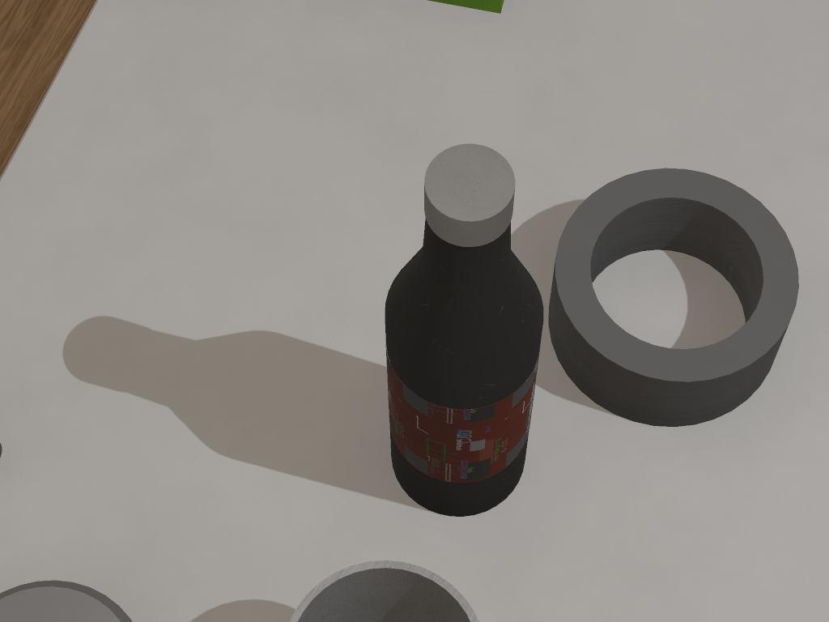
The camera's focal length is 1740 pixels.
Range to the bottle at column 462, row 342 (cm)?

62.8 centimetres

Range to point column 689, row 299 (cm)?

81.4 centimetres

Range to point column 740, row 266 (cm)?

79.8 centimetres

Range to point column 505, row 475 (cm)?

74.1 centimetres

